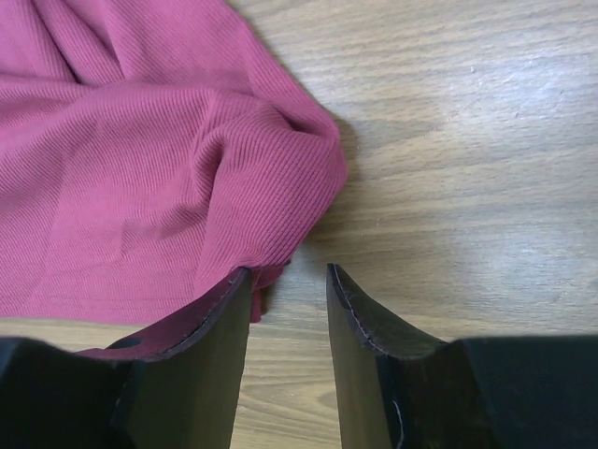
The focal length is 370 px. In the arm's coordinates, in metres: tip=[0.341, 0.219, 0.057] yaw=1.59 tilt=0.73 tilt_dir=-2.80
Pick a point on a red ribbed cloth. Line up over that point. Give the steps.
Red ribbed cloth: at (169, 161)
Where the gripper would land: (307, 256)
Offset right in the picture ≈ -0.058 m
Offset up in the picture ≈ 0.045 m
Picture right, in the arm's axes = (cos(yaw), sin(yaw)) = (cos(1.59), sin(1.59)) = (-0.019, 1.000)
Picture up, in the arm's axes = (-sin(yaw), cos(yaw)) = (-1.000, -0.019)
Move = offset right × picture right + offset up × picture up = -0.058 × (-0.019, 1.000) + 0.045 × (-1.000, -0.019) = (-0.044, -0.059) m
Goal = tip + move = (0.341, 0.219) + (-0.044, -0.059) = (0.297, 0.160) m
Length of the move = √((-0.044)² + (-0.059)²) = 0.074 m
Lined up before the move (within 0.02 m)? 0.074 ≥ 0.02, so no
